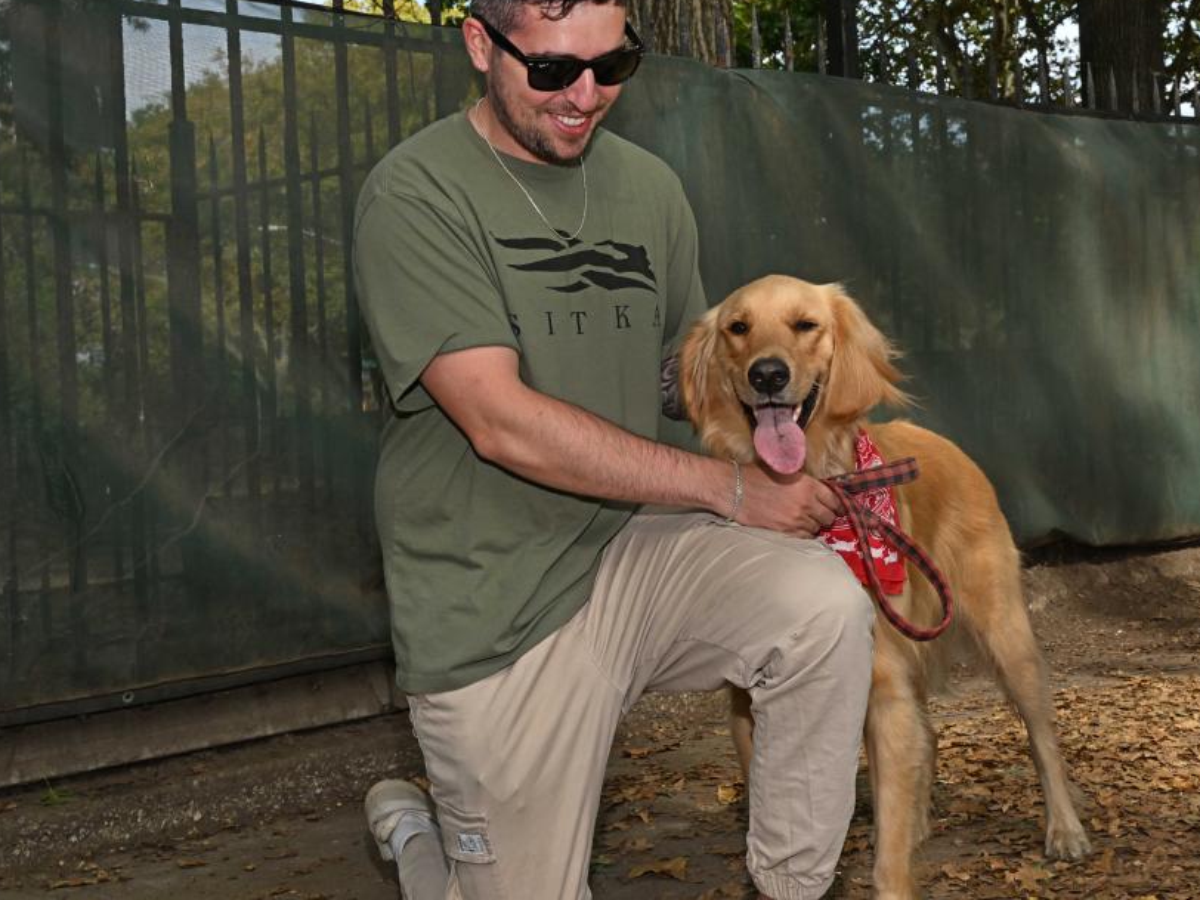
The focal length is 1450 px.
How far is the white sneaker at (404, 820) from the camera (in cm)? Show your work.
Edge pixels: (372, 785), (403, 851)
Actual size across the view ≈ 16.2 cm
Size in pixels = √((403 − 372)² + (851 − 785)²) = 73 px
Distance = focal length × actual size ÷ size in pixels = 1450 × 16.2 ÷ 73 = 321.8 cm
